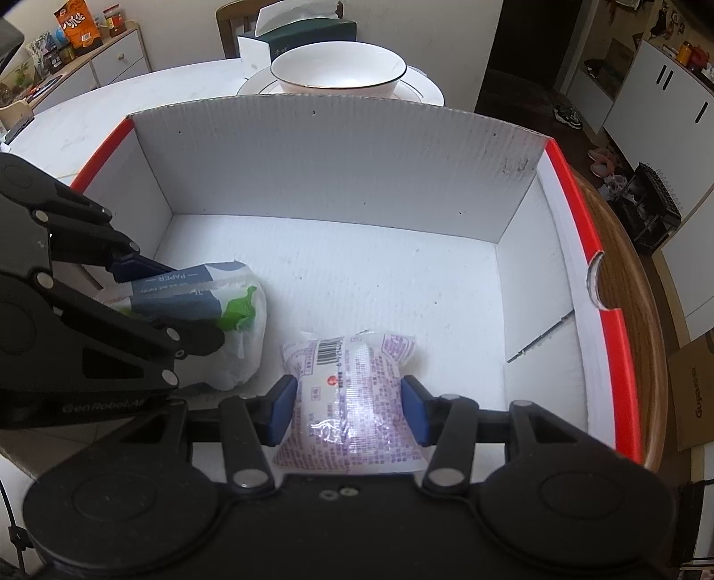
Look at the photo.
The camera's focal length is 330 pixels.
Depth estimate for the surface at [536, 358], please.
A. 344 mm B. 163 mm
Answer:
B. 163 mm
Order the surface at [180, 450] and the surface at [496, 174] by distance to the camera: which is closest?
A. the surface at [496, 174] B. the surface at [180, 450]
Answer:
B. the surface at [180, 450]
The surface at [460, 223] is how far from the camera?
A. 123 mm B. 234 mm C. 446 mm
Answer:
B. 234 mm
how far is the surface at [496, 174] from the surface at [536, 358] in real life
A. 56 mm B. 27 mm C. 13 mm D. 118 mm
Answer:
D. 118 mm
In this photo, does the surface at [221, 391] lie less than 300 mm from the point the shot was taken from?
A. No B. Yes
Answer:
B. Yes
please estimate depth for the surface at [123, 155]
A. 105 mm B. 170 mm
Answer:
B. 170 mm
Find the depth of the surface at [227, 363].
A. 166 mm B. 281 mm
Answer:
A. 166 mm
